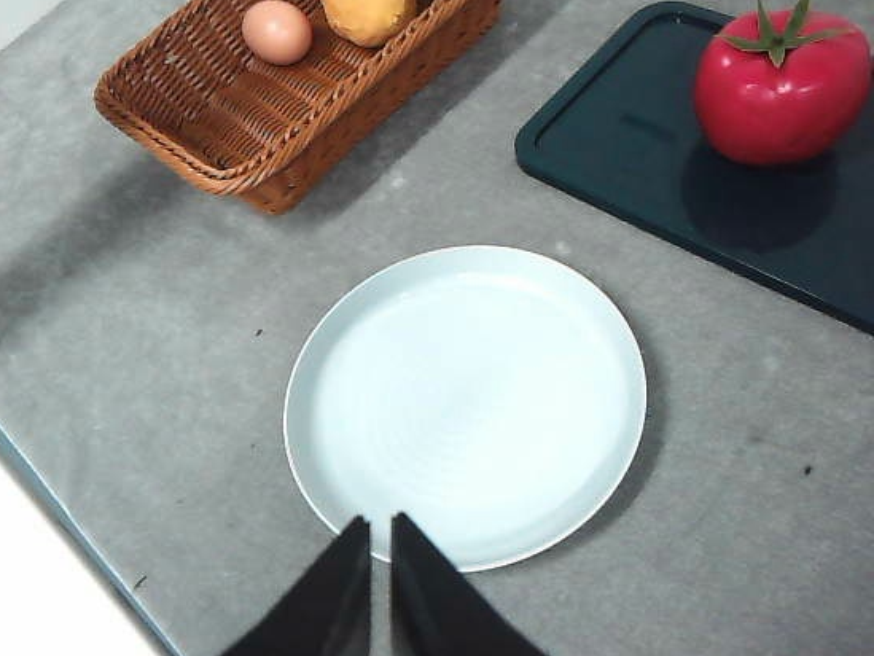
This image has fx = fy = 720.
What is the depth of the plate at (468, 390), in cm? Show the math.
Actual span ~ 18.5 cm
Edge pixels: (289, 382), (641, 431)
Apparent span = sqrt((641 - 289)**2 + (431 - 382)**2) = 355 px
Depth = focal length * actual span / apparent span = 720 * 18.5 / 355 = 37.5 cm
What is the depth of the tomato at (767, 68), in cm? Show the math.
Actual span ~ 7.9 cm
Edge pixels: (726, 27), (836, 137)
Apparent span = sqrt((836 - 726)**2 + (137 - 27)**2) = 156 px
Depth = focal length * actual span / apparent span = 720 * 7.9 / 156 = 36.5 cm
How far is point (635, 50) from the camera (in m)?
0.472
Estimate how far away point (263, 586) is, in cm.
36.4
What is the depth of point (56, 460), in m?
0.440
